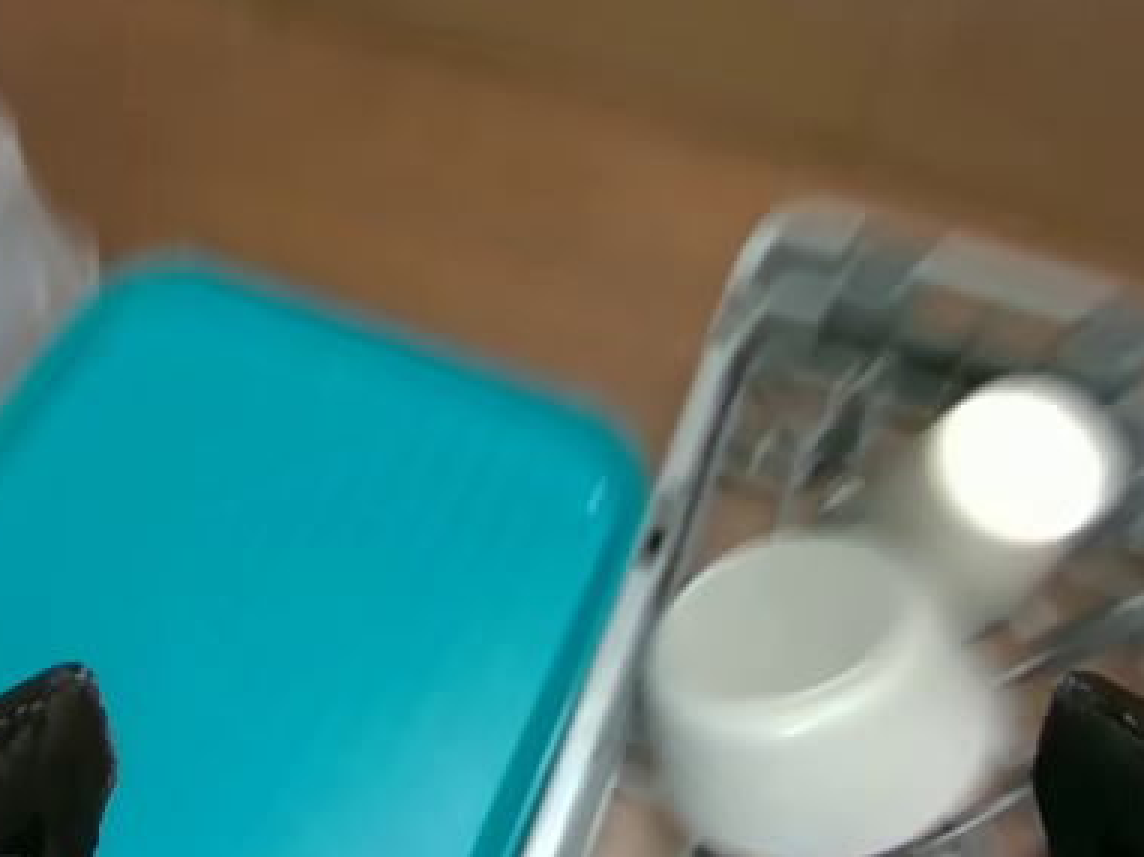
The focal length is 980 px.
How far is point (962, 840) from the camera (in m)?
0.35
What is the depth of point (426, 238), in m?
0.52
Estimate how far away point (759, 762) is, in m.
0.29
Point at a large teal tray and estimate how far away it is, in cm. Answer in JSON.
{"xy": [223, 549], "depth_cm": 42.8}
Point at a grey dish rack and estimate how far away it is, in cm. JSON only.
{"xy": [819, 280], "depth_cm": 41.0}
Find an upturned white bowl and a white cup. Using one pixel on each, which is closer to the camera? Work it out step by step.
Upturned white bowl: pixel (819, 702), depth ≈ 28.0 cm
White cup: pixel (1025, 465), depth ≈ 32.1 cm
Compare the depths: 28.0 < 32.1
Closer: upturned white bowl
